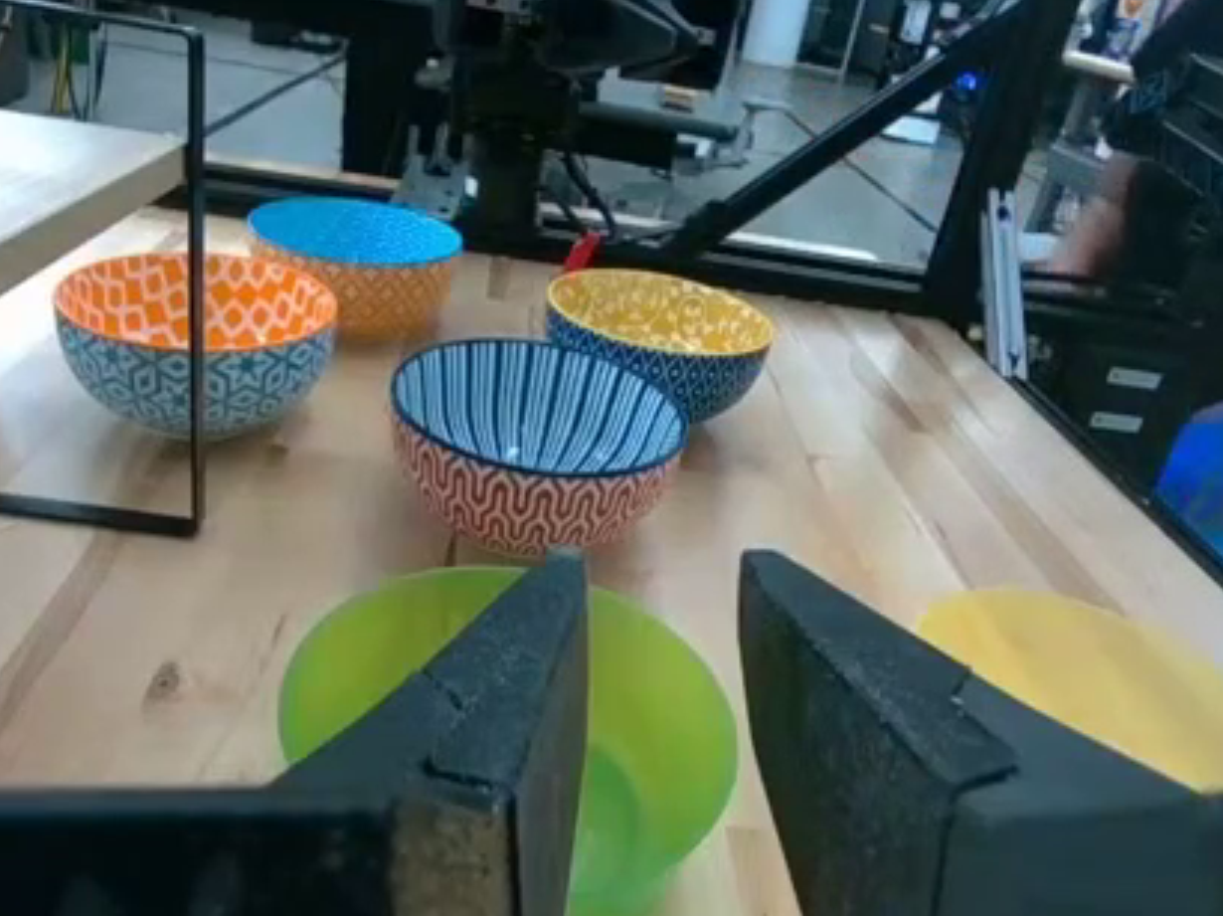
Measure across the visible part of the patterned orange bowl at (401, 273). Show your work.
Real size ~ 10.6 cm
Edge pixels: (255, 251), (449, 283)
Apparent size = sqrt((449 - 255)**2 + (283 - 251)**2) = 197 px
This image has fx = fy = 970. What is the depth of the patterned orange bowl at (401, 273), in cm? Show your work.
Depth = focal length * real size / apparent size = 970 * 10.6 / 197 = 52.2 cm
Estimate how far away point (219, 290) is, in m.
0.491
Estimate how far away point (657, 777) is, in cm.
29.0
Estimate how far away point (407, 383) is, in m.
0.396
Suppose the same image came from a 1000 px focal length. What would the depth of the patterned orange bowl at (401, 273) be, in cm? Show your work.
Depth = focal length * real size / apparent size = 1000 * 10.6 / 197 = 53.8 cm
